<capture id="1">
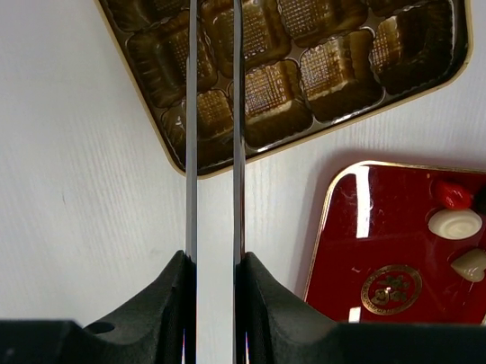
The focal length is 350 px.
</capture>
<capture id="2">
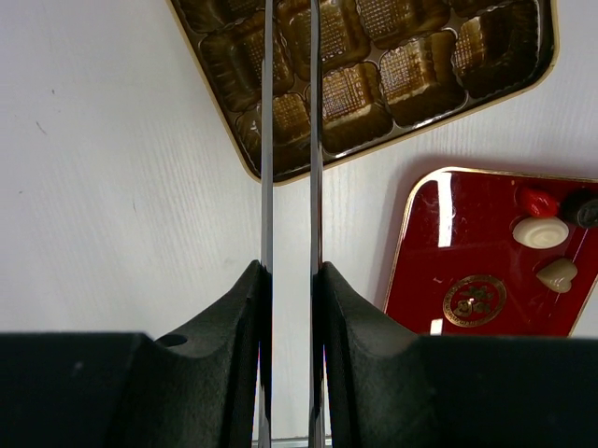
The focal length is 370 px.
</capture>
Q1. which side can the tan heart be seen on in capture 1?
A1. right

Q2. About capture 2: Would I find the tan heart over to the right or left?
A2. right

